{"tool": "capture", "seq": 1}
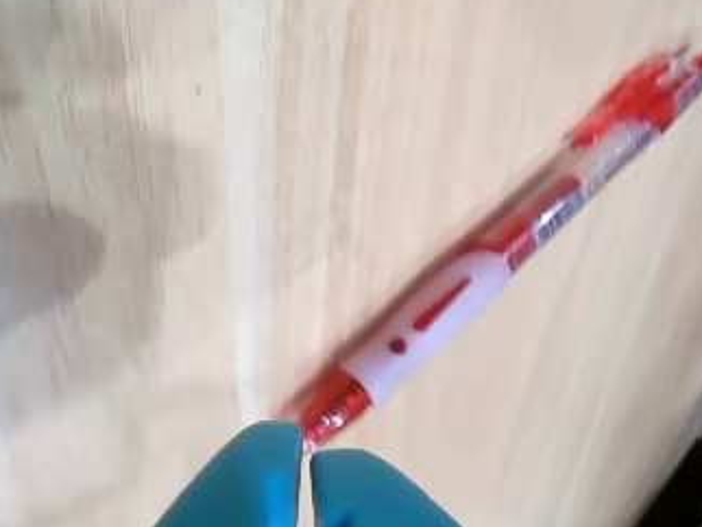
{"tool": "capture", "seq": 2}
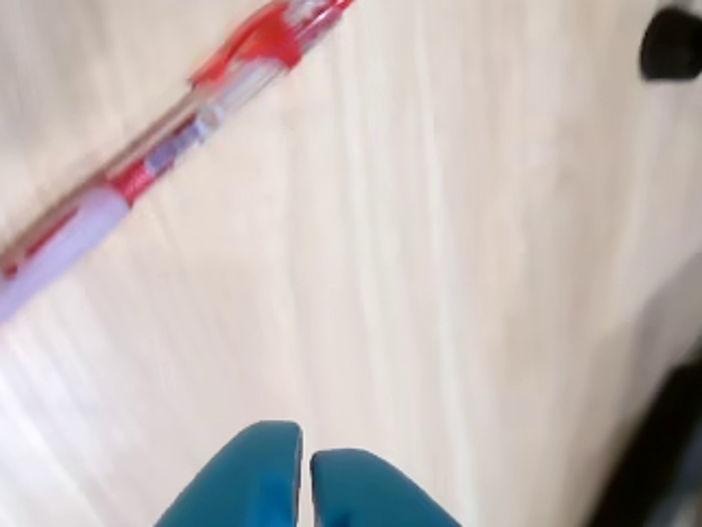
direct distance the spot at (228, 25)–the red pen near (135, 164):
4.7 cm
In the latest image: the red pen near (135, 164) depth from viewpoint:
18.6 cm
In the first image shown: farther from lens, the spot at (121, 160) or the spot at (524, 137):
The spot at (524, 137)
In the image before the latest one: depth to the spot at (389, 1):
17.9 cm
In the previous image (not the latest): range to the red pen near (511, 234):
25.2 cm
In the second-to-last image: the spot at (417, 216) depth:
22.6 cm
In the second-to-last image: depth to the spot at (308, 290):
20.3 cm
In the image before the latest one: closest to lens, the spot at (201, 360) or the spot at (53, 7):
The spot at (53, 7)
